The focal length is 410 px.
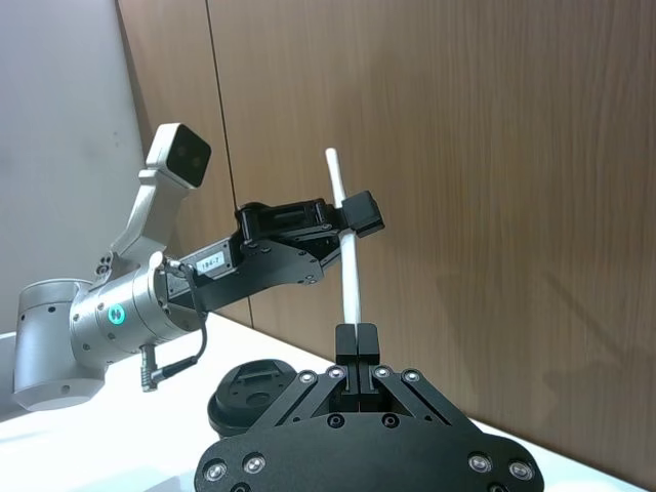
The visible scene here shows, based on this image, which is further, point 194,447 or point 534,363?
point 194,447

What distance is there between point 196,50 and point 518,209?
54.5cm

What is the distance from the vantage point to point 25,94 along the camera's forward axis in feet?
2.380

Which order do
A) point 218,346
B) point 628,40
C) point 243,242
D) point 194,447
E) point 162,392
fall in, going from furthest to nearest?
point 218,346, point 162,392, point 194,447, point 628,40, point 243,242

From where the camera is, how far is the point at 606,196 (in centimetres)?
28.2

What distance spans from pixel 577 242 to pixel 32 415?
0.675m

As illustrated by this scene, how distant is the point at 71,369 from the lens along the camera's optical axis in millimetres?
282

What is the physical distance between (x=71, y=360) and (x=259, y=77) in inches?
16.00

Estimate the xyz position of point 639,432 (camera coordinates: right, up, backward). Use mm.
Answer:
(239, -142, -306)

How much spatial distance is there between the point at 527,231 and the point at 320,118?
26.3 cm

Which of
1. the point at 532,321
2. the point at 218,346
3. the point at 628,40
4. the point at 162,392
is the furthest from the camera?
the point at 218,346

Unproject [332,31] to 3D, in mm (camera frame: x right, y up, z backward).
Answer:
(7, 229, -426)

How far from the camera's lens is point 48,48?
737 millimetres

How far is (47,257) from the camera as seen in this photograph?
789 millimetres

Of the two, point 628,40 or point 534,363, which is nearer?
point 628,40

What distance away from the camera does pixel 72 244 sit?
2.668ft

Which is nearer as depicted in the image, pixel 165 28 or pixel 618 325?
pixel 618 325

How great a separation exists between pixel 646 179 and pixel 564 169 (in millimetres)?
50

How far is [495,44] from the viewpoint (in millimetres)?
311

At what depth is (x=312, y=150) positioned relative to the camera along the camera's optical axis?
1.631 feet

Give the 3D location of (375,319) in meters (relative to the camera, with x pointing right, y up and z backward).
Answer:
(0.060, -0.088, -0.489)

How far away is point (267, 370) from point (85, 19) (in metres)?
0.795

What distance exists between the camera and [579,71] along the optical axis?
0.275 metres
